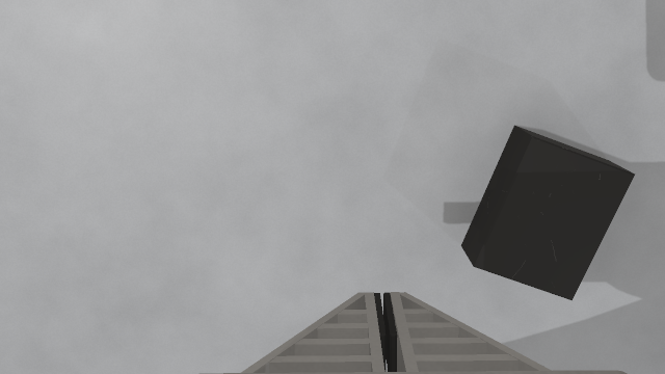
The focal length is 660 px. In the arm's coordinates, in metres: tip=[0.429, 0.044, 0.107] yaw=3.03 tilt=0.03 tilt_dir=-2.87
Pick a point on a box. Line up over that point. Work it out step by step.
Box: at (544, 213)
Going straight down, the gripper lands at: (348, 154)
Offset right in the image ~ 0.095 m
Offset up in the image ~ -0.025 m
Image right, in the arm's axes = (cos(yaw), sin(yaw)) = (cos(3.03), sin(3.03)) = (-0.994, 0.111)
Image up, in the arm's axes = (-sin(yaw), cos(yaw)) = (-0.111, -0.994)
Move = offset right * image right + offset up * image up = 0.095 * (-0.994, 0.111) + (-0.025) * (-0.111, -0.994) = (-0.092, 0.035) m
New position = tip + move = (0.429, 0.044) + (-0.092, 0.035) = (0.337, 0.079) m
Length of the move = sqrt((-0.092)**2 + 0.035**2) = 0.098 m
Lined up already (within 0.02 m)? 0.098 >= 0.02, so no
